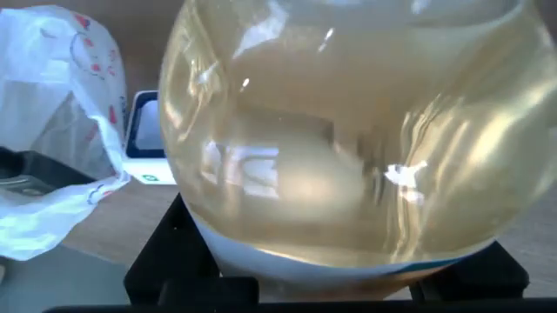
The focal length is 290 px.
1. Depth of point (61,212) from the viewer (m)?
0.344 m from the camera.
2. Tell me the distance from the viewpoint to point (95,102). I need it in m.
Roughly 0.346 m.
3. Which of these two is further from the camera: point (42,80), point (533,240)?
I think point (42,80).
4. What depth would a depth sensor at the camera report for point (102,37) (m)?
It's 0.399 m away.
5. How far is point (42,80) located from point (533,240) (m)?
0.686 m or so.
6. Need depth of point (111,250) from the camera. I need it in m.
Depth: 0.354 m.
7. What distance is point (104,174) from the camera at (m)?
About 0.393 m from the camera.
